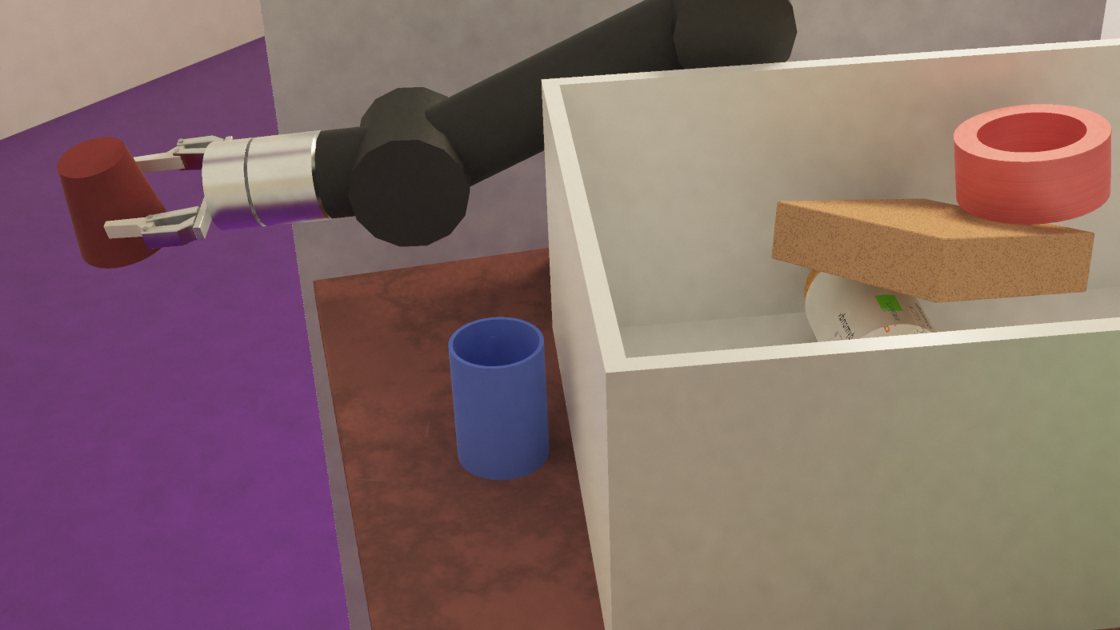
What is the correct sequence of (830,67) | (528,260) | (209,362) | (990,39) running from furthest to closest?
(209,362) → (990,39) → (528,260) → (830,67)

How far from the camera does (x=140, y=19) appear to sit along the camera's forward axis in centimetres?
405.4

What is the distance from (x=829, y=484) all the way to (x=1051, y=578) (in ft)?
0.541

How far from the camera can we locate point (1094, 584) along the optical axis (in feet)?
3.035

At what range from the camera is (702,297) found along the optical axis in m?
1.250

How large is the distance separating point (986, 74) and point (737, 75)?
0.194m

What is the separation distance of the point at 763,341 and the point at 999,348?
410 millimetres

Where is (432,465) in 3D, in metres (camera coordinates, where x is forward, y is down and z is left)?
(1.111, 0.109, 0.092)

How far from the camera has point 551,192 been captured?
3.731 ft

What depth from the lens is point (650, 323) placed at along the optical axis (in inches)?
49.53

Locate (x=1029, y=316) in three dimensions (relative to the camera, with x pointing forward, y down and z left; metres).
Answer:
(1.248, 0.002, -0.382)

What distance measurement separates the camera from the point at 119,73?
4058 millimetres

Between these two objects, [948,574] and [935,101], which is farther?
[935,101]

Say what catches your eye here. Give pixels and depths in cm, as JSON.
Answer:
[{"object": "mug", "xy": [499, 397], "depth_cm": 105.7}, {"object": "cup", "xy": [105, 197], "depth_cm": 124.3}]

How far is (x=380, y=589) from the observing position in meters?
1.000

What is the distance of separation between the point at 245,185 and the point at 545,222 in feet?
1.291

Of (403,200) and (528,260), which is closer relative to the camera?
(403,200)

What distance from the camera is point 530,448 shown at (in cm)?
108.9
